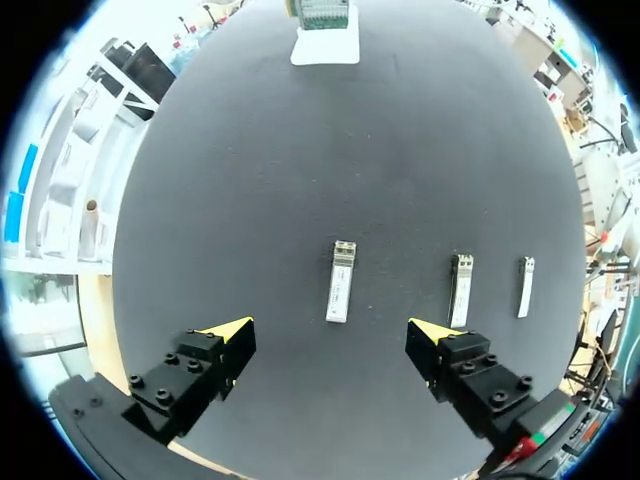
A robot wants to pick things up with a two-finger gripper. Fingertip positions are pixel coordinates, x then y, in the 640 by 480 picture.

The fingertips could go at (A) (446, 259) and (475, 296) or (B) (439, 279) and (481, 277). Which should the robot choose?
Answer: B

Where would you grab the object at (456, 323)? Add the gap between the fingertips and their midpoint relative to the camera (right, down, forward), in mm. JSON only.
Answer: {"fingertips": [[427, 287], [489, 282]], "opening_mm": 61, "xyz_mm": [101, 31, 137]}

